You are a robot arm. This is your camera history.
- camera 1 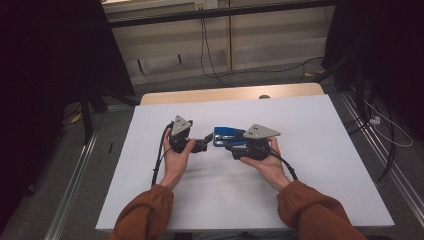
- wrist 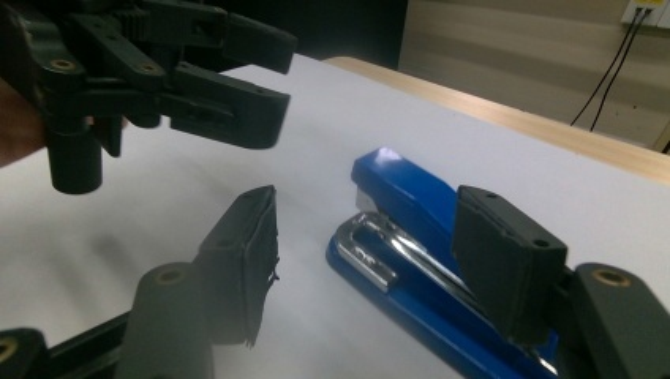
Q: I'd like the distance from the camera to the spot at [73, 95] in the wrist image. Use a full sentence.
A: The spot at [73, 95] in the wrist image lies at roughly 10.0 cm from the camera.
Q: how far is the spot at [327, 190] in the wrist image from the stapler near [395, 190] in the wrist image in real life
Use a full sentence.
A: The distance from the stapler near [395, 190] in the wrist image to the spot at [327, 190] in the wrist image is 9.6 cm.
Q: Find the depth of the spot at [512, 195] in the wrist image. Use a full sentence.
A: The camera is separated from the spot at [512, 195] in the wrist image by 24.0 cm.
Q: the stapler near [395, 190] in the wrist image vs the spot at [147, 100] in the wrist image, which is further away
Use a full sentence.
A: Seen from the camera, of the stapler near [395, 190] in the wrist image and the spot at [147, 100] in the wrist image the further one is the stapler near [395, 190] in the wrist image.
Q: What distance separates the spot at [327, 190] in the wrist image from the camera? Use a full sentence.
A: The spot at [327, 190] in the wrist image sits 24.8 cm from the camera.
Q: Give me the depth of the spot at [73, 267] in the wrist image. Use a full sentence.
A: In camera coordinates, the spot at [73, 267] in the wrist image has a depth of 19.5 cm.
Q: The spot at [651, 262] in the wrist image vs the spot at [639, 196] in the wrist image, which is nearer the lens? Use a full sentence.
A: In the depth comparison of the spot at [651, 262] in the wrist image and the spot at [639, 196] in the wrist image, the closer one is the spot at [651, 262] in the wrist image.
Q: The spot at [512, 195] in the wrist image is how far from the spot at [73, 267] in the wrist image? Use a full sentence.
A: Measured point to point, the spot at [73, 267] in the wrist image and the spot at [512, 195] in the wrist image are 28.1 cm apart.
